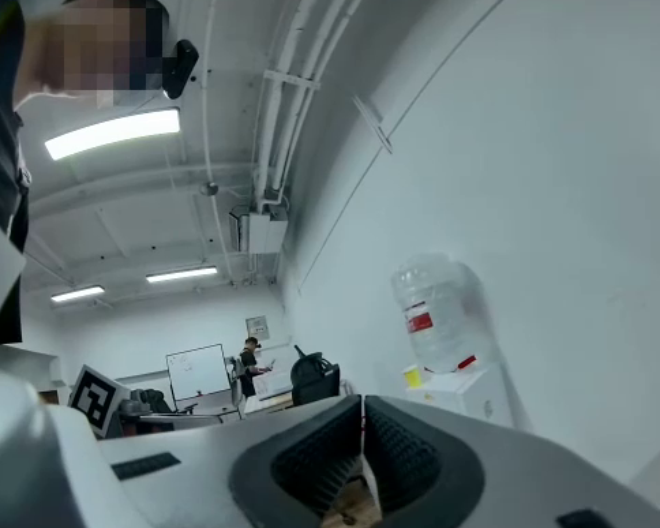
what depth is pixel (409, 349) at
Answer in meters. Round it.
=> Approx. 1.09 meters.
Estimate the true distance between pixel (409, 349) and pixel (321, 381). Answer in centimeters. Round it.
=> Approx. 57 centimeters.
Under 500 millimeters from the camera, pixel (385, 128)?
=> No.
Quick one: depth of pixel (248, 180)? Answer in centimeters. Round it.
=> Approx. 263 centimeters.
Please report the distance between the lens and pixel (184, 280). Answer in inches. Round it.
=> Approx. 155 inches.
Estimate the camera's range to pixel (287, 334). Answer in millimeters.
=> Approx. 4598 millimeters.
